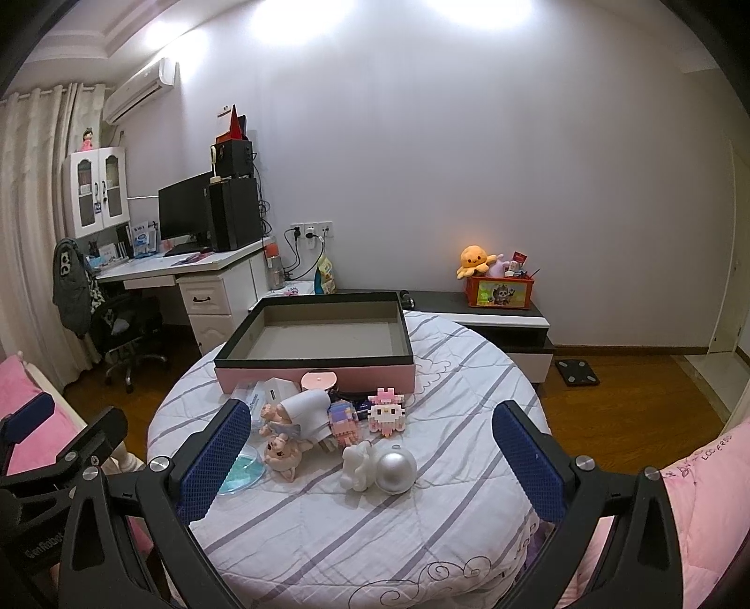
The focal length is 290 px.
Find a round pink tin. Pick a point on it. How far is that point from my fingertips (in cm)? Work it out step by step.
Where the fingertips would meet: pixel (371, 401), depth ≈ 12.9 cm
Round pink tin: pixel (319, 381), depth ≈ 34.3 cm
Forward = object depth - fingertip depth = 34.3 - 12.9 = 21.4 cm
Right of the fingertips ≈ -6.2 cm
Down from the fingertips ≈ 3.6 cm
Straight-line distance = √(forward² + right² + down²) = √(21.4² + (-6.2)² + 3.6²) = 22.6 cm
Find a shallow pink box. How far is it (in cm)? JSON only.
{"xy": [315, 337], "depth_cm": 52.6}
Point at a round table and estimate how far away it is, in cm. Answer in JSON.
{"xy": [422, 525], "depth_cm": 20.8}
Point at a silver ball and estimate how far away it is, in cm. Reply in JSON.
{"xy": [397, 471], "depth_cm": 23.6}
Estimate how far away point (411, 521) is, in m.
0.213
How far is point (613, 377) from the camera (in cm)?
130.6
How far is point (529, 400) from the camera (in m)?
0.342
